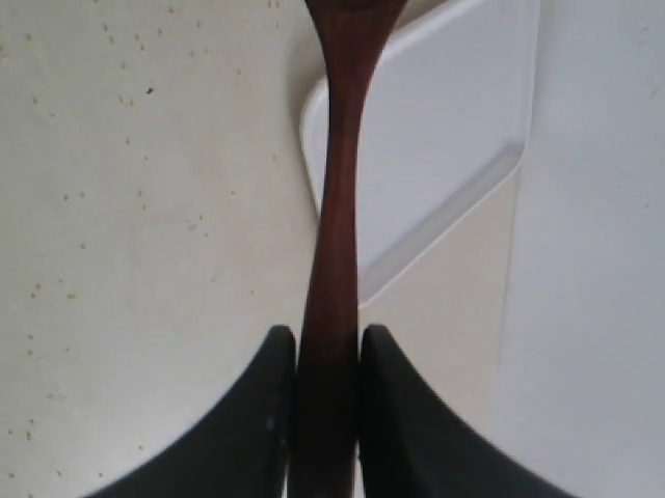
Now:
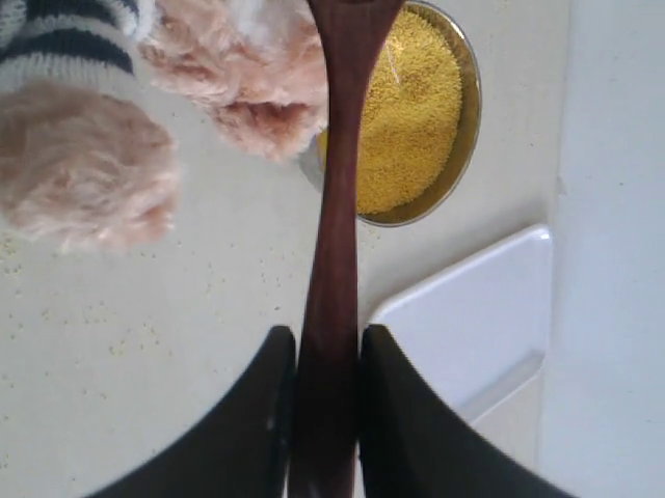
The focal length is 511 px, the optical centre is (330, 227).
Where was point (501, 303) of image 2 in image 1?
[476, 81]
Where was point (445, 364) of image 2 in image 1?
[409, 166]
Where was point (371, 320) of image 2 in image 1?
[306, 105]
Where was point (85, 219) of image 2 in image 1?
out of view
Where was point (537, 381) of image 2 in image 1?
[511, 179]
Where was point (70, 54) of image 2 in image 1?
out of view
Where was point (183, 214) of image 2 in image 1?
out of view
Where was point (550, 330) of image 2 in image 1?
[529, 116]
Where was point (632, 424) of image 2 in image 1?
[623, 212]
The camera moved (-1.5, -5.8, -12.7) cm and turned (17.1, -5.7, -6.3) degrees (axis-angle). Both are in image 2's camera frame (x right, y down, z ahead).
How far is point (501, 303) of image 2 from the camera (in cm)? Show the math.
Same point in image 1: (476, 81)
Lens distortion: small
Without the rotation = (476, 81) rotated by (-17.1, 5.7, 6.3) degrees = (534, 254)
Disparity in y = 254 - 303 = -49 px
Pixels from centre = 254 - 227 = 27 px
Depth = (focal length × move down - pixels from centre × move ahead) / disparity = (511 × (-5.8) - 27 × (-12.7)) / (-49) = (-2963.8 - (-342.9)) / (-49) = -2620.9 / (-49) = 53.5 cm
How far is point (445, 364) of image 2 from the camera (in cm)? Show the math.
Same point in image 1: (409, 166)
Lens distortion: small
Without the rotation = (409, 166) rotated by (-17.1, 5.7, 6.3) degrees = (461, 332)
Disparity in y = 332 - 364 = -32 px
Pixels from centre = 332 - 227 = 105 px
Depth = (focal length × move down - pixels from centre × move ahead) / disparity = (511 × (-5.8) - 105 × (-12.7)) / (-32) = (-2963.8 - (-1333.5)) / (-32) = -1630.3 / (-32) = 50.9 cm
